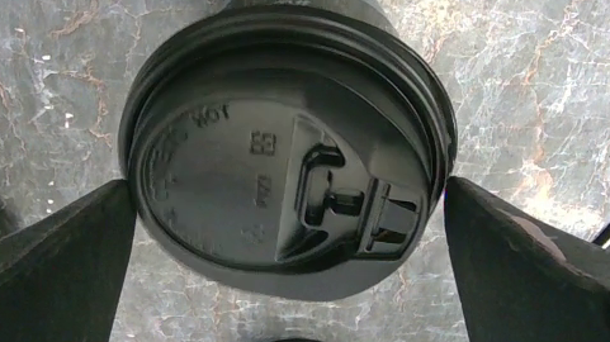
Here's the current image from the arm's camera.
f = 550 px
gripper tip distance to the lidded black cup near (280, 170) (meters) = 0.013
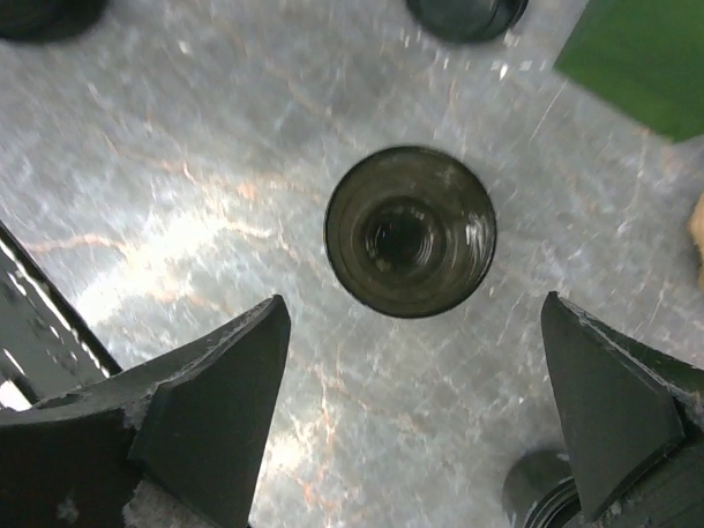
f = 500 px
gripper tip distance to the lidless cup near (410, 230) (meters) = 0.197
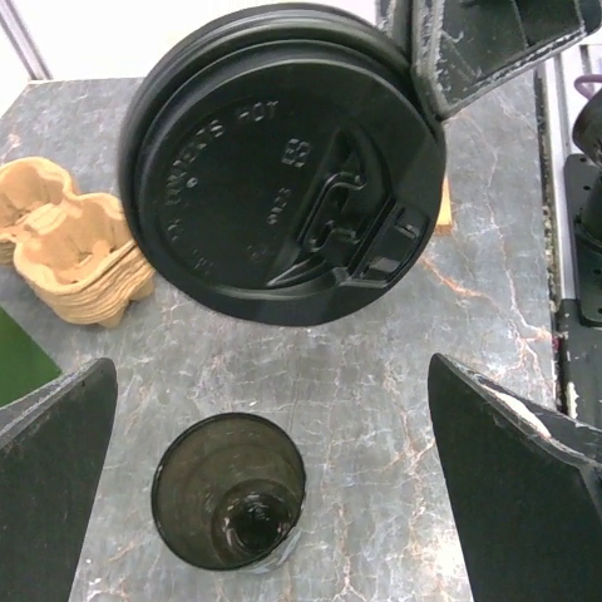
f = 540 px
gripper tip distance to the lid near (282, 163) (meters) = 0.055
